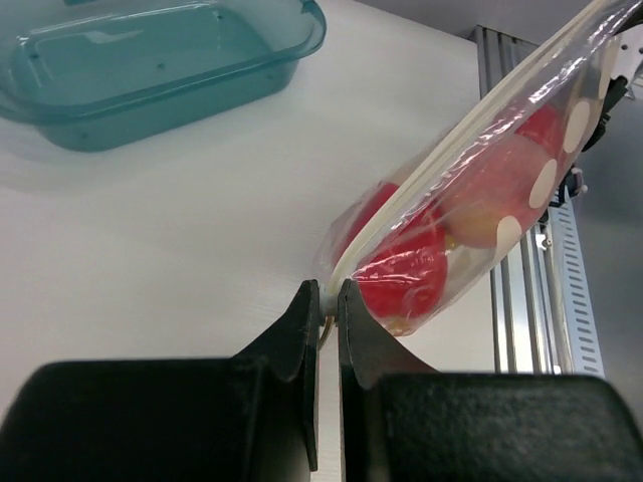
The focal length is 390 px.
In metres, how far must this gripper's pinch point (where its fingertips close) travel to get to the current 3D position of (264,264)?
0.251

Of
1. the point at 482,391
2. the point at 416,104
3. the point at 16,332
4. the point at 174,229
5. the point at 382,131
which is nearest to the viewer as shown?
the point at 482,391

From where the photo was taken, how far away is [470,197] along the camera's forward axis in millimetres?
188

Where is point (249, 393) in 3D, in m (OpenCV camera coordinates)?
(-0.006, 0.013, 0.033)

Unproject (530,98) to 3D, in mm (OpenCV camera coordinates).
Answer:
(94, -65, 178)

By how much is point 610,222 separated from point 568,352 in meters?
0.229

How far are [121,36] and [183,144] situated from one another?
186 millimetres

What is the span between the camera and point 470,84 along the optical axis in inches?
24.37

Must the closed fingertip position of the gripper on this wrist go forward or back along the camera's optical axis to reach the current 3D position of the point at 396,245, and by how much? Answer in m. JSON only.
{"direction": "forward", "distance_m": 0.020}

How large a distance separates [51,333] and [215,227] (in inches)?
6.50

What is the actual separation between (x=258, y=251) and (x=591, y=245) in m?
0.432

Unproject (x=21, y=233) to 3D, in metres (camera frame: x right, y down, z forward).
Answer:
(-0.276, -0.008, 0.351)

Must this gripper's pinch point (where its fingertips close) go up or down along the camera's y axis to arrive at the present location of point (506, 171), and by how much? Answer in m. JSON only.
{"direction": "up", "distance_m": 0.055}

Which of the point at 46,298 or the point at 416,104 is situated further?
the point at 416,104

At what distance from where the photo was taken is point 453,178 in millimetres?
166

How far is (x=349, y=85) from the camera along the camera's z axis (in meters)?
0.548

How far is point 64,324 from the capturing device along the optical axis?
32.4 centimetres

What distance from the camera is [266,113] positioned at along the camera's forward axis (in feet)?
1.597

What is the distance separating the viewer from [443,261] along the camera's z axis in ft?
0.614

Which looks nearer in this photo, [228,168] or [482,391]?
[482,391]

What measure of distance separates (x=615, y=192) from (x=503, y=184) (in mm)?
507

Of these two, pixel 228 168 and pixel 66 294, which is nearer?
pixel 66 294

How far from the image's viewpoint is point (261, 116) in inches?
19.00

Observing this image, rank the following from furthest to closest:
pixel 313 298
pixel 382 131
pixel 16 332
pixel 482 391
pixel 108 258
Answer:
pixel 382 131 → pixel 108 258 → pixel 16 332 → pixel 313 298 → pixel 482 391

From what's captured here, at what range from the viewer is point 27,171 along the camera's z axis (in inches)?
14.94

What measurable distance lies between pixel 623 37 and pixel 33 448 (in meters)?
0.580

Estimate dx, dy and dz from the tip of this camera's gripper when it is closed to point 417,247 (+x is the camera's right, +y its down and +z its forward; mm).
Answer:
(40, -17, 27)
